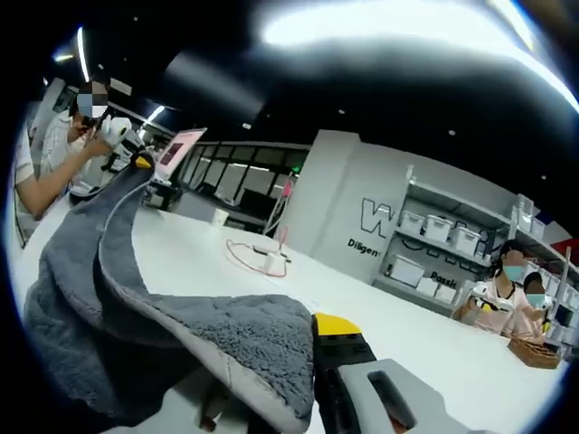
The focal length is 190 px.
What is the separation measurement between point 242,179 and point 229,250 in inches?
173.80

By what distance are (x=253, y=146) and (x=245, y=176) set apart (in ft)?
2.94

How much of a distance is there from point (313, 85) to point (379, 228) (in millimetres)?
2160

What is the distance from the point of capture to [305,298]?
44.8cm

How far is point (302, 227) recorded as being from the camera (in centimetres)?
286.2

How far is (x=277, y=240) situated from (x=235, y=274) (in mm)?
2585

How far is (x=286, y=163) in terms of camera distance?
4.07 meters

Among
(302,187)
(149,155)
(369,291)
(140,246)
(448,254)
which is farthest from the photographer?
(302,187)

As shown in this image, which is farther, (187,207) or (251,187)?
(251,187)

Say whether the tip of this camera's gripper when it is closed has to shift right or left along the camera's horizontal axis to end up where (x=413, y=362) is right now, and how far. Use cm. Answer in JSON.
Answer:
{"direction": "right", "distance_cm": 20.7}

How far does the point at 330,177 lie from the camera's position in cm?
280.7

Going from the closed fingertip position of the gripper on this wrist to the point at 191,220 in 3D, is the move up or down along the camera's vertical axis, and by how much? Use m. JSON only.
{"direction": "up", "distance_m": 0.080}

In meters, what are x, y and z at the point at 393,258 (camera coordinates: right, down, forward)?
(1.109, 0.386, 2.061)

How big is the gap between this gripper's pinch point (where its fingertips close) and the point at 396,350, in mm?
317

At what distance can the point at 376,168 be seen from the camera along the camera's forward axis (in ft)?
8.71

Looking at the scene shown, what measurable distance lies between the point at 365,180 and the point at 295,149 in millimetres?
1981

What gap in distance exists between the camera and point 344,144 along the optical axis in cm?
280.3

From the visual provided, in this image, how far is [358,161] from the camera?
2.79 m

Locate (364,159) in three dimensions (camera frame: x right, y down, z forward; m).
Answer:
(0.998, -1.036, 2.762)

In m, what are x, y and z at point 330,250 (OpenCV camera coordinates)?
(0.444, 0.371, 2.774)

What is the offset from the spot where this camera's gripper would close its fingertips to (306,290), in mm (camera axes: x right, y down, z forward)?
(5, 125, 383)

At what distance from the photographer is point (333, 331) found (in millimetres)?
85

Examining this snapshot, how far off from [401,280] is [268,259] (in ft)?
6.40

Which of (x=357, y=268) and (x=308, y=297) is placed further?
(x=357, y=268)

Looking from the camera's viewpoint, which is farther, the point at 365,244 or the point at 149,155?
the point at 365,244

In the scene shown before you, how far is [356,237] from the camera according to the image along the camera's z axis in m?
2.63

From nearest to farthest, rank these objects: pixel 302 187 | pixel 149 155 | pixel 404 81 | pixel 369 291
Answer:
pixel 149 155
pixel 369 291
pixel 404 81
pixel 302 187
